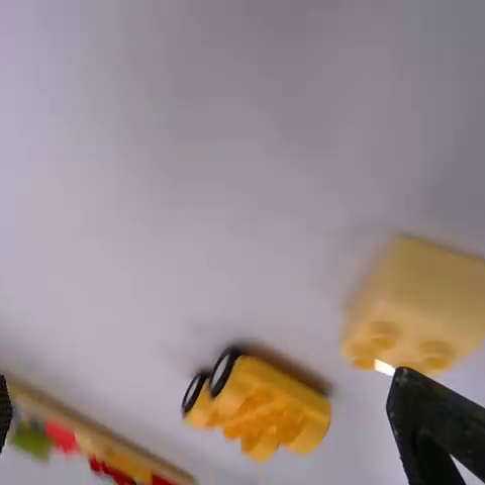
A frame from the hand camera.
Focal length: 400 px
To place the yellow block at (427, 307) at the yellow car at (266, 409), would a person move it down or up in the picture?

down

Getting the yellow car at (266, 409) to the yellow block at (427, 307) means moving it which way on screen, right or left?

right

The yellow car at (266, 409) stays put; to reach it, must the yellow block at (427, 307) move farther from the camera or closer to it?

farther

